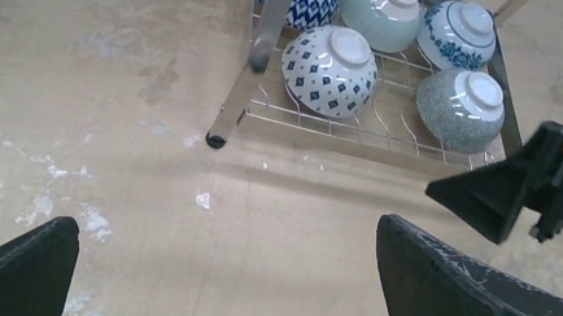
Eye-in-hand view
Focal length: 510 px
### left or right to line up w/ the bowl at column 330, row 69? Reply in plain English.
Should be right.

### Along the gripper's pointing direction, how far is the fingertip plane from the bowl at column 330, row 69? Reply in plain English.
Looks like 34.3 centimeters.

